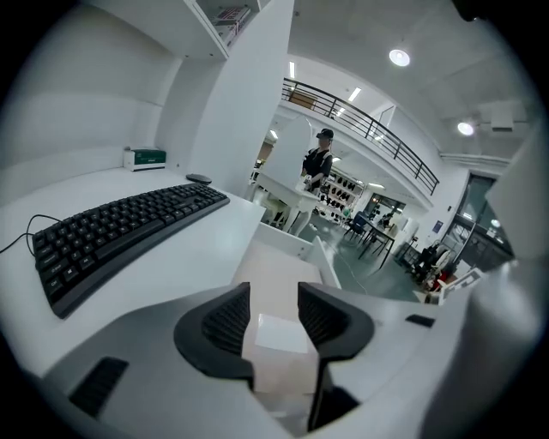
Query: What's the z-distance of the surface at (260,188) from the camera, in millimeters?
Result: 2114mm.
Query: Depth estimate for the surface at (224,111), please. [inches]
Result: 19.7in.
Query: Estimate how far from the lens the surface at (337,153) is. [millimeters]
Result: 4075mm.
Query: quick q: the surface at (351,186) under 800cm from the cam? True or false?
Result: True.
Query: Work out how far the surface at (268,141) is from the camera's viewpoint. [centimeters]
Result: 443.2cm.
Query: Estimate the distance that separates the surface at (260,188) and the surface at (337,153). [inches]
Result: 145.7in.
